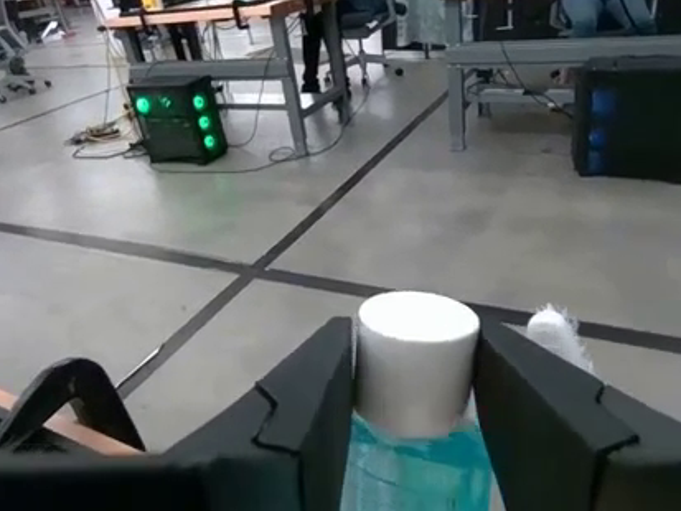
**Question:** Which is closer: the spot at pixel (33, 284), the spot at pixel (239, 422)?
**Answer:** spot at pixel (239, 422)

**Question:** How far into the scene is the spot at pixel (340, 7), counting from the camera, in feet? A rough figure will do. Digits only.
**Answer:** 13

**Question:** Which is nearest the camera out of the spot at pixel (373, 112) and the spot at pixel (289, 267)?
**Answer:** spot at pixel (289, 267)

**Question:** how far is it the spot at pixel (238, 18) to the spot at pixel (239, 422)
Use feet. A rough figure will do. Digits only.
**Answer:** 10

**Question:** Tell me the distance from the viewpoint to the spot at pixel (7, 185). Use feet. A rough figure will do. Digits only.
**Answer:** 11

**Question:** Distance between the spot at pixel (7, 185) and the spot at pixel (340, 7) please
Use feet. A rough figure will do. Digits only.
**Answer:** 8

**Question:** I want to know how far the spot at pixel (238, 18) is from the camera. Use feet. A rough figure will do. Digits only.
**Answer:** 9

